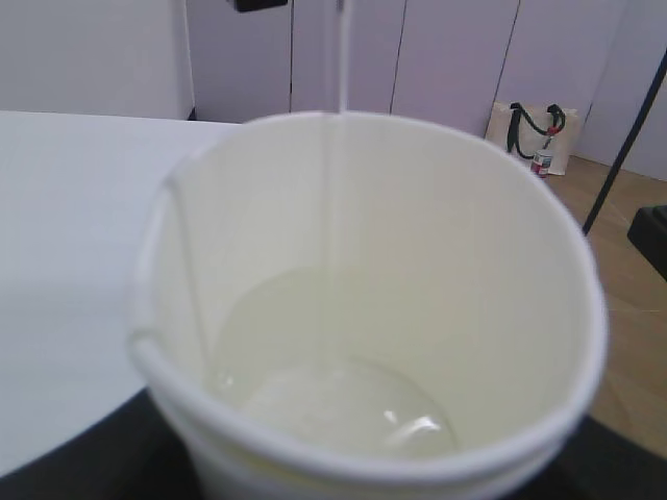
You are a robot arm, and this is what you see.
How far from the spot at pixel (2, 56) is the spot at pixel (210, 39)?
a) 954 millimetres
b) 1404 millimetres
a
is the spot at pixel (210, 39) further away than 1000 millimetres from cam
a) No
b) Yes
b
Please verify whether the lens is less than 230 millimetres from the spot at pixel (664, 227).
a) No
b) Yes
a
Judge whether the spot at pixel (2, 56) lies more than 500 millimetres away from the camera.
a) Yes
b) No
a
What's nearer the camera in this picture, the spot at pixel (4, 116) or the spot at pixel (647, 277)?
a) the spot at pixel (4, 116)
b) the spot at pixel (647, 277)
a
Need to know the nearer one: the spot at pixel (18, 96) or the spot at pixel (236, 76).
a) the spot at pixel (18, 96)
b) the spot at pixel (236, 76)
a
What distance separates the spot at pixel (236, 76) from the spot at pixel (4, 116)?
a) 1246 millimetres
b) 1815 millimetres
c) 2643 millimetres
a
